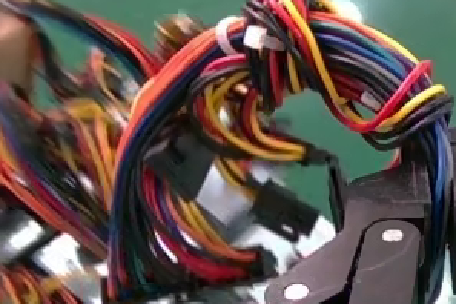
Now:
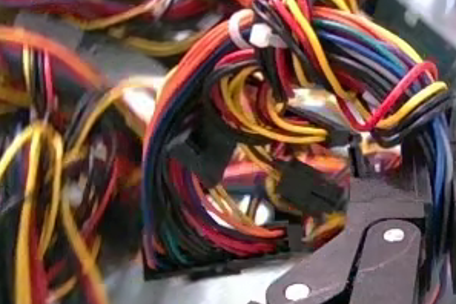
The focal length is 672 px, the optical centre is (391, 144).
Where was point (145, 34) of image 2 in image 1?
out of view
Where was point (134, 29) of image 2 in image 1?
out of view
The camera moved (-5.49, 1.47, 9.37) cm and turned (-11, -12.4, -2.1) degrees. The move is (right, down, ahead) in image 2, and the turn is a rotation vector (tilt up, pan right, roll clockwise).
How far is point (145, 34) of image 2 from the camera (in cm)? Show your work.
Match in image 1: out of view, so can't triangulate
Depth by eye ≈ 33.4 cm
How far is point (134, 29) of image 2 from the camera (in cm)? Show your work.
Match in image 1: out of view, so can't triangulate
Depth by eye ≈ 33.1 cm
